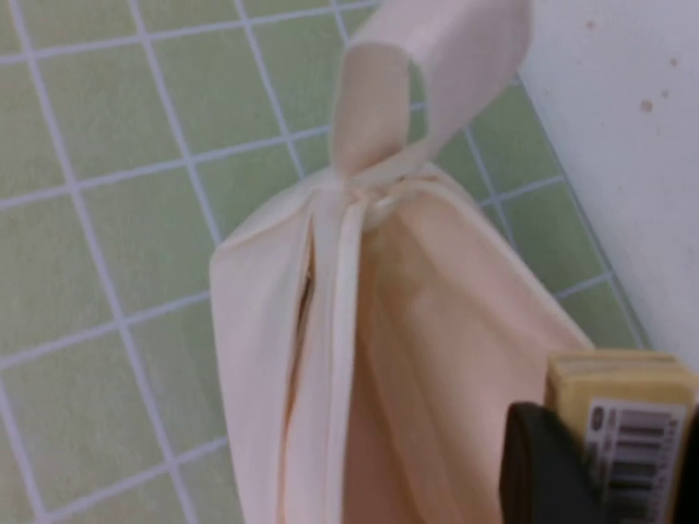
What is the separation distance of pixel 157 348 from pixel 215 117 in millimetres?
101

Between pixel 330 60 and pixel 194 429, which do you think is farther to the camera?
pixel 330 60

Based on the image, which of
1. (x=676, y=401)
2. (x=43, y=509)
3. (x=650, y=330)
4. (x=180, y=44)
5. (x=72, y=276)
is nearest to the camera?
(x=676, y=401)

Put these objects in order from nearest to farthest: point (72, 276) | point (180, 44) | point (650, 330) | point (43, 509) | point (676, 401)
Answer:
point (676, 401) → point (43, 509) → point (72, 276) → point (180, 44) → point (650, 330)

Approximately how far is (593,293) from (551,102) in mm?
106

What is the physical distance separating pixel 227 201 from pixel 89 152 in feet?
0.178

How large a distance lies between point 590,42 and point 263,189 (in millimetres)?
190

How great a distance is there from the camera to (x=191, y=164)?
267 millimetres

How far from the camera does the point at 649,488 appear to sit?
0.111 meters

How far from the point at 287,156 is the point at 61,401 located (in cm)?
13.1

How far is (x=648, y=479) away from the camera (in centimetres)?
11.0

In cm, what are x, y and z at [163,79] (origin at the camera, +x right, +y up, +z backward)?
(-7.5, 8.0, -27.1)

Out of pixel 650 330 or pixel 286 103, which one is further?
pixel 650 330

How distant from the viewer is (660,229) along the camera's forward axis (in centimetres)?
31.4

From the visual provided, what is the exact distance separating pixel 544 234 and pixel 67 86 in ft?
0.742

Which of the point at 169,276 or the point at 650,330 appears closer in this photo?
the point at 169,276

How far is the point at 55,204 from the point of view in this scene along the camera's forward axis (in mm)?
241

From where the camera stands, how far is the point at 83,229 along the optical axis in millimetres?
240

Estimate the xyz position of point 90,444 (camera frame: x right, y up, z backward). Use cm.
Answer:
(-8.6, -5.6, -22.2)

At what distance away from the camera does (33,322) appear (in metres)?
0.225

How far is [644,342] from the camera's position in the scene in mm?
339

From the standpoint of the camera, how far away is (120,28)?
0.883ft

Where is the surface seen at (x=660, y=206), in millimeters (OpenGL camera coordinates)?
(146, 33, -313)
